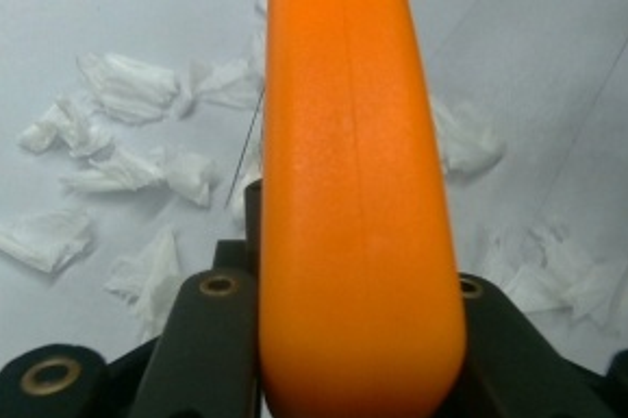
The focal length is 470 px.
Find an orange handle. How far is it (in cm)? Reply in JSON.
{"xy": [361, 294], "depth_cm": 6.4}
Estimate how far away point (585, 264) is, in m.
0.210
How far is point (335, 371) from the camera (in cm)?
6.2
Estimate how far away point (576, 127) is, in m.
0.253
